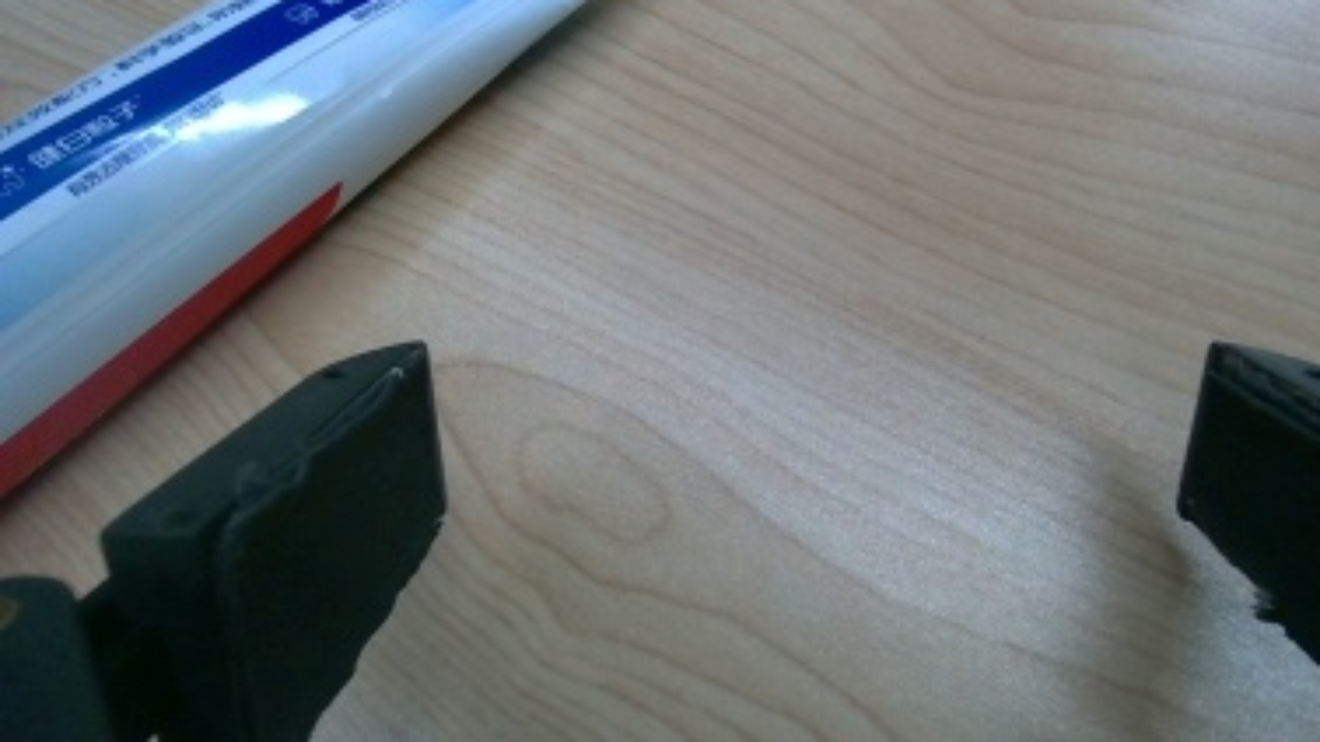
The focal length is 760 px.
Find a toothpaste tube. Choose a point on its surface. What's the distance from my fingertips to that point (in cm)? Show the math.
Where the fingertips would meet: pixel (801, 365), depth ≈ 11.2 cm
Toothpaste tube: pixel (194, 155), depth ≈ 11.1 cm
Forward = object depth - fingertip depth = 11.1 - 11.2 = -0.1 cm
Right of the fingertips ≈ -8.9 cm
Down from the fingertips ≈ -3.1 cm
Distance = √(forward² + right² + down²) = √((-0.1)² + (-8.9)² + (-3.1)²) = 9.4 cm
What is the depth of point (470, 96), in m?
0.141
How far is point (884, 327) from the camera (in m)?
0.119
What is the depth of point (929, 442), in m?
0.110
